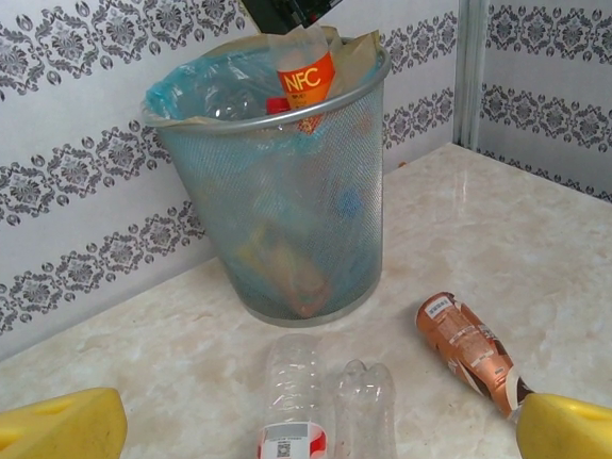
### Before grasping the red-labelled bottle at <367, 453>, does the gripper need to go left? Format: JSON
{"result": false}

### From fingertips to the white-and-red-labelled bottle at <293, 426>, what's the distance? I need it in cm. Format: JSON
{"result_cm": 30}

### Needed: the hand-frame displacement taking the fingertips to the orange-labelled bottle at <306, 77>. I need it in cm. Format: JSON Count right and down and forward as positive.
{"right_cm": -1, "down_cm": -5, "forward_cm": 36}

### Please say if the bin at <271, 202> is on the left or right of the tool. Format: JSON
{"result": "left"}

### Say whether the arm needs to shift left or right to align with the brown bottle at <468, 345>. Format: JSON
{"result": "right"}

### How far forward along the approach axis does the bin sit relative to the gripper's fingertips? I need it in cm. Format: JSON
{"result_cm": 31}

